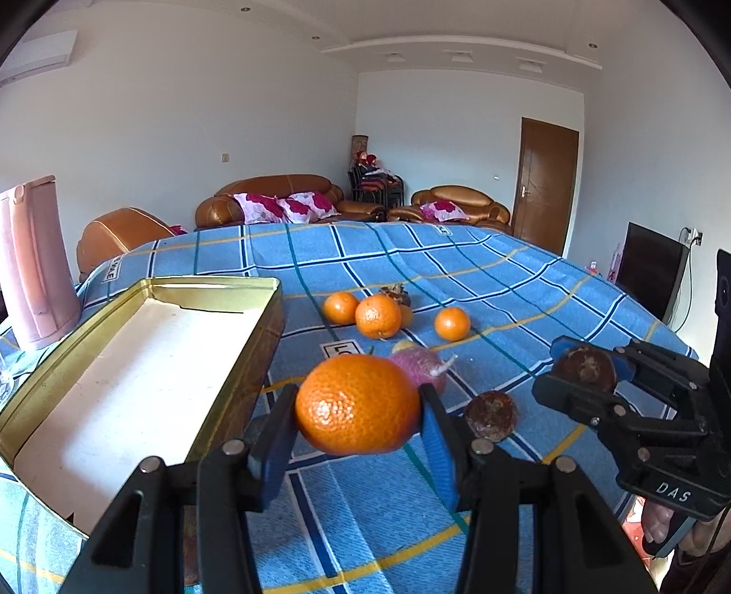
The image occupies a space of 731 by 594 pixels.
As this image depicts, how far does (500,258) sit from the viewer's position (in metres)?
0.527

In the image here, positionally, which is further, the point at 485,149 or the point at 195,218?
the point at 485,149

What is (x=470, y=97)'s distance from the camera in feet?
11.101

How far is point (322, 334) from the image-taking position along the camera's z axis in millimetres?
299

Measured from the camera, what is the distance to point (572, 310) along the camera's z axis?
37.4 cm

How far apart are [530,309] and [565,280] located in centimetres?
11.8

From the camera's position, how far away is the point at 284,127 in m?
2.988

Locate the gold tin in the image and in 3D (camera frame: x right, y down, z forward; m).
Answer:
[276, 296], at (-0.085, -0.001, 0.270)

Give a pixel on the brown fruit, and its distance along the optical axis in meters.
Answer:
[585,368], 0.117 meters

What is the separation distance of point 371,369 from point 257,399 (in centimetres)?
15.1

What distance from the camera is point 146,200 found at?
185.4 centimetres

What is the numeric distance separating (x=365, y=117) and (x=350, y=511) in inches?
196.09

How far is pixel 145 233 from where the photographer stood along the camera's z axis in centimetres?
99.8

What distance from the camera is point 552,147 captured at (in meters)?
3.167

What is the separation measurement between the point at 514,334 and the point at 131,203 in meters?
2.656

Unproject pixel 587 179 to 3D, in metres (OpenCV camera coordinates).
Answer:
(3.148, -1.731, 3.000)

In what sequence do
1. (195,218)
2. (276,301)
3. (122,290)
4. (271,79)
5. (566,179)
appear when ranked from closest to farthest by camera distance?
1. (276,301)
2. (122,290)
3. (195,218)
4. (271,79)
5. (566,179)

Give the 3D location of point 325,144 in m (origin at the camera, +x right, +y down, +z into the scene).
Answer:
(-0.543, -2.168, 3.712)

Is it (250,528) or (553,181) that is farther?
(553,181)
